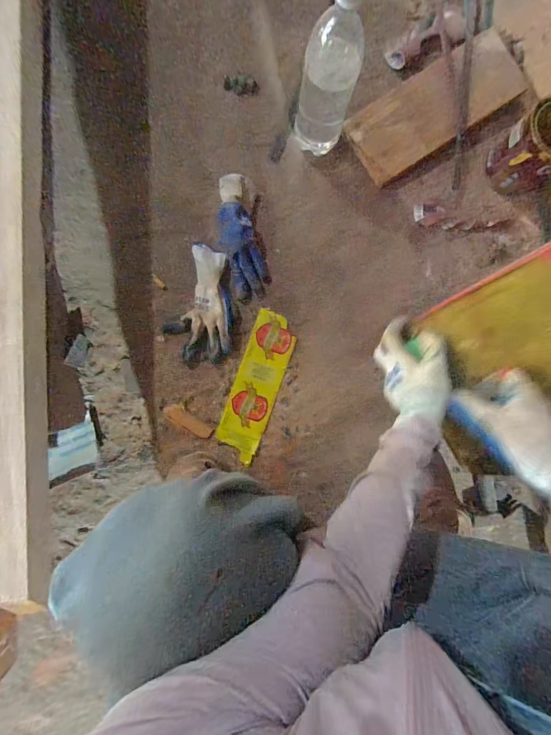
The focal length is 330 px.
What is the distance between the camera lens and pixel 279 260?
611 mm

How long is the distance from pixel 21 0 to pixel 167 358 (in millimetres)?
491

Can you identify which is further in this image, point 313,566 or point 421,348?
point 421,348

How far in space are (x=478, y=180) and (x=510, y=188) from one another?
6.0cm

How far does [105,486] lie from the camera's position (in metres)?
0.580

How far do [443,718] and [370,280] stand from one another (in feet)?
1.910

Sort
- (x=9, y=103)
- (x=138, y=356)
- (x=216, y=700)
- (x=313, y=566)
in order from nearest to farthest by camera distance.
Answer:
(x=216, y=700), (x=313, y=566), (x=9, y=103), (x=138, y=356)

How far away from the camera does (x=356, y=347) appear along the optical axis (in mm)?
621

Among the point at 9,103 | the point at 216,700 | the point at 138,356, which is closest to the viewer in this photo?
the point at 216,700

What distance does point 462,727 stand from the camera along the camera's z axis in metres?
0.172

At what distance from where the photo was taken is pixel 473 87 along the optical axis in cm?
58.2

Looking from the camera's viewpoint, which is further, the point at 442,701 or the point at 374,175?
the point at 374,175

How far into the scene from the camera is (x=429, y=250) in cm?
63.0

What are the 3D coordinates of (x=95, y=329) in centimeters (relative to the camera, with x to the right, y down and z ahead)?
(-31.3, -6.7, 58.5)

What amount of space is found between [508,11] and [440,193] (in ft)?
1.358

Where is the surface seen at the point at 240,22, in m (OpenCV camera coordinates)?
(-0.061, -0.611, 0.579)

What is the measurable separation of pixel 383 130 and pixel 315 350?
42.2 cm

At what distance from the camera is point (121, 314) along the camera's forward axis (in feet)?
1.935

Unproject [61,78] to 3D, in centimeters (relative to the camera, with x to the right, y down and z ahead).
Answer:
(-36.7, -49.6, 57.0)

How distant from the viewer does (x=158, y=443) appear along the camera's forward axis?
23.37 inches

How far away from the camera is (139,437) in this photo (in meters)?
0.593

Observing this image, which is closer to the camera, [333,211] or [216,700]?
[216,700]

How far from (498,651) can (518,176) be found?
28.37 inches
